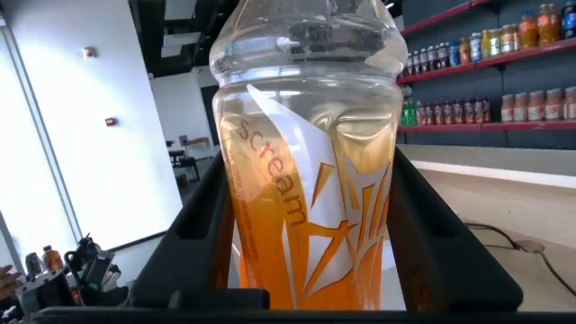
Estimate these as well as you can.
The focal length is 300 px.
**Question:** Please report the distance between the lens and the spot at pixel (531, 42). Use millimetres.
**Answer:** Approximately 1609 mm

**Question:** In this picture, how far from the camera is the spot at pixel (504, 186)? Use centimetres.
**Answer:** Approximately 56.1 cm

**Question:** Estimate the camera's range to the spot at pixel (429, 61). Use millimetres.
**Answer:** Approximately 2074 mm

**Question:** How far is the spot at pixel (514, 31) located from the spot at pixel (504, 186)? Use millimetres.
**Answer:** Approximately 1610 mm

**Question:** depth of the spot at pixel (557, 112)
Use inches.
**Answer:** Approximately 61.5 in

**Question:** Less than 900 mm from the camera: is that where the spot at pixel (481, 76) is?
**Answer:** Nope

